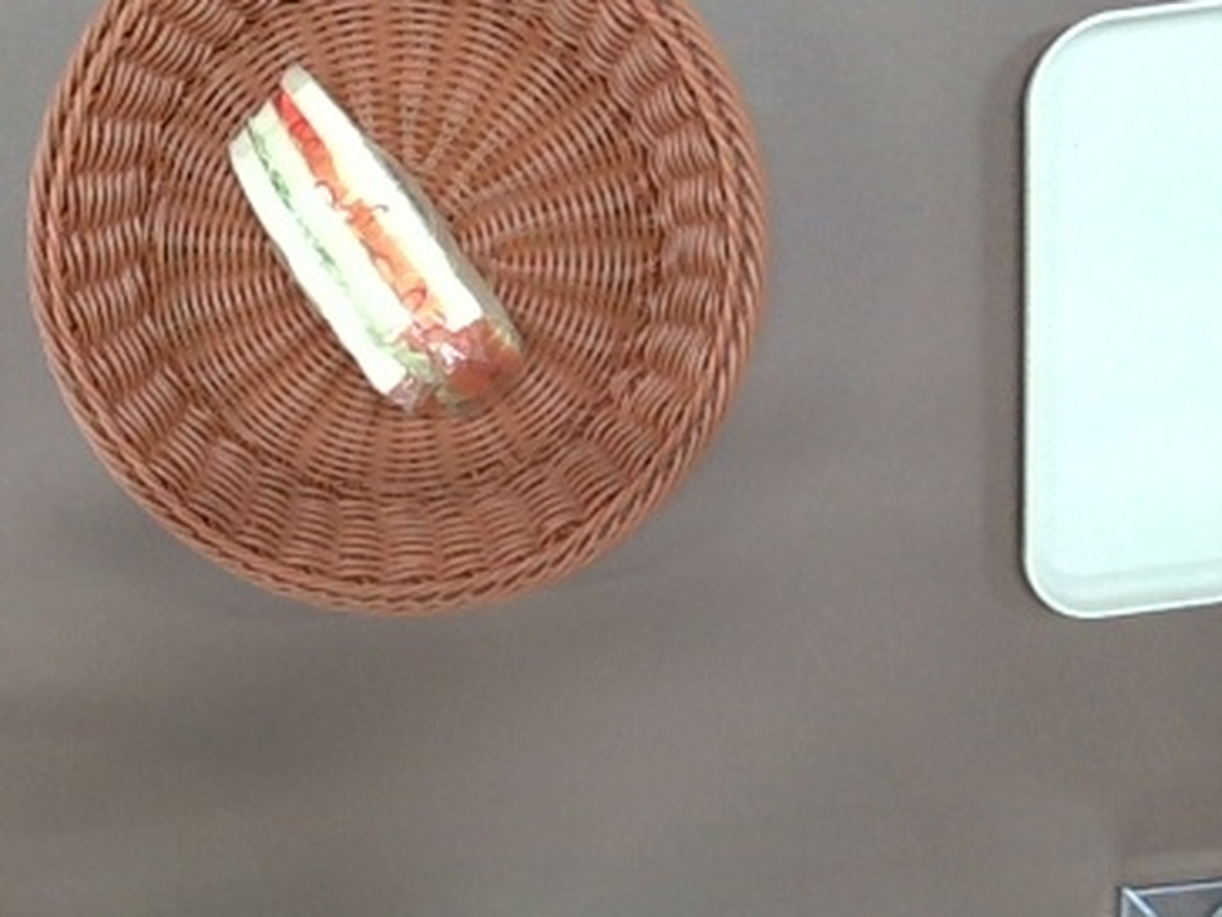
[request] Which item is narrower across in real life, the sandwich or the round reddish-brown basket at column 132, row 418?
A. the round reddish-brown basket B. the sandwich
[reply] B
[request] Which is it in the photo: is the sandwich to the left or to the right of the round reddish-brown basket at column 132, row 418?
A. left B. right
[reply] B
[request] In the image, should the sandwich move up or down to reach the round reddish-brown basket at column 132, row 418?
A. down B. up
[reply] A
